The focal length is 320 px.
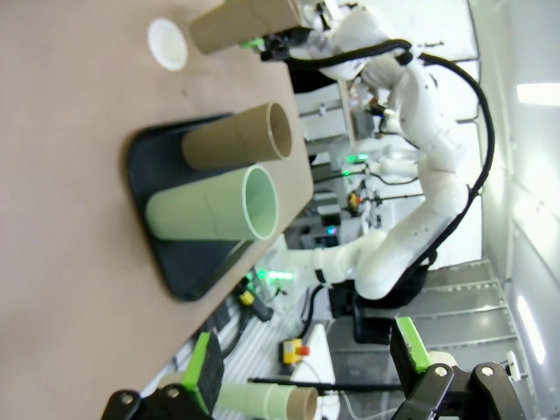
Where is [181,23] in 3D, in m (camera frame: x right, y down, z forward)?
(-0.179, -0.348, 0.485)

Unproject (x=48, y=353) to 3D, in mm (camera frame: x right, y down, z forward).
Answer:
(-239, 141, 243)

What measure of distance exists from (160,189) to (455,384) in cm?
42.7

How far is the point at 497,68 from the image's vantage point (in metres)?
3.060

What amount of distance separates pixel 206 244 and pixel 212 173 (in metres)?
0.124

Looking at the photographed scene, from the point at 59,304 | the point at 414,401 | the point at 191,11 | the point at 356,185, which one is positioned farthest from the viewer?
the point at 356,185

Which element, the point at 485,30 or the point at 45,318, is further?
the point at 485,30

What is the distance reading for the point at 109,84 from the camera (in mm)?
349

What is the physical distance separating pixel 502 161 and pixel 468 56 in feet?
4.916

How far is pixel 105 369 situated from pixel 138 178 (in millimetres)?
248

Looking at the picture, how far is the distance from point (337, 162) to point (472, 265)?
314.1 centimetres

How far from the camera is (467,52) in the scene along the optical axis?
2.891 metres

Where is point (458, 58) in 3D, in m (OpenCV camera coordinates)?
(2.050, -1.810, 2.951)

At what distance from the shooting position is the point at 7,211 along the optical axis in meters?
0.225

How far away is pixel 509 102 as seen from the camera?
122.12 inches

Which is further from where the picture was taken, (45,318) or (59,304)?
(59,304)

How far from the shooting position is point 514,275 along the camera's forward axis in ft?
10.832

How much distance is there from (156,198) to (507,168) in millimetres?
4504

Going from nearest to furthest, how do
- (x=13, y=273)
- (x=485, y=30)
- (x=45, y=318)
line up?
(x=13, y=273) → (x=45, y=318) → (x=485, y=30)

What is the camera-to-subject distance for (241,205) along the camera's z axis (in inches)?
12.77

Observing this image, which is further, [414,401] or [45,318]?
[45,318]

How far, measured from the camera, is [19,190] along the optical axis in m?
0.238

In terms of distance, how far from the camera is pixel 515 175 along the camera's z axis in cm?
325.6
